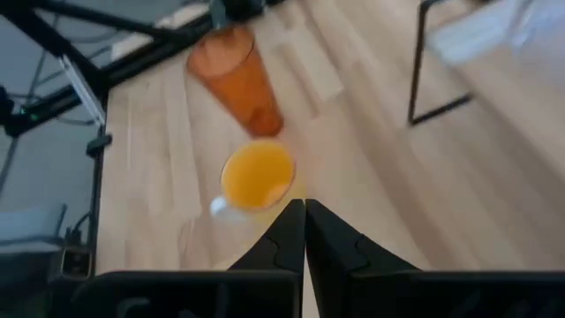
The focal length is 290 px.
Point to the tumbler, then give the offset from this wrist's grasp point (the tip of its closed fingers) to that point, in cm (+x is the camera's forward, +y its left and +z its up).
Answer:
[239,80], offset (22.8, 5.8, 11.2)

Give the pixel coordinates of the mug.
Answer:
(257, 177)

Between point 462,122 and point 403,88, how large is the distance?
0.311 feet

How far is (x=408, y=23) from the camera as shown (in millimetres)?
482

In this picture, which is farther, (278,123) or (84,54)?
(84,54)

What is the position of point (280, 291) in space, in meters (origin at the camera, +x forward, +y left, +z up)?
(0.036, 0.000, -0.016)

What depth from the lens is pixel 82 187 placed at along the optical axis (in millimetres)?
533

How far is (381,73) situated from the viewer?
44.8 centimetres

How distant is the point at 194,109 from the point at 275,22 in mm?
250

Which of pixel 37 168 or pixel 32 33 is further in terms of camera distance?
pixel 37 168

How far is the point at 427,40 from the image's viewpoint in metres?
0.268

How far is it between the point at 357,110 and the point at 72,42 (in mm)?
612

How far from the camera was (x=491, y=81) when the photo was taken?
0.227m

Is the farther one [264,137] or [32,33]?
[32,33]

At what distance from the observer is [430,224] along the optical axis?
1.066 feet

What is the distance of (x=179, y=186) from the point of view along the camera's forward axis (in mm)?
461

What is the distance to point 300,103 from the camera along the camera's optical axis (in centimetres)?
46.9

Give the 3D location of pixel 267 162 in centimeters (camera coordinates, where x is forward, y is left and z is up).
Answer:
(33.2, 1.4, -0.1)

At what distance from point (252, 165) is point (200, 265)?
0.162 metres
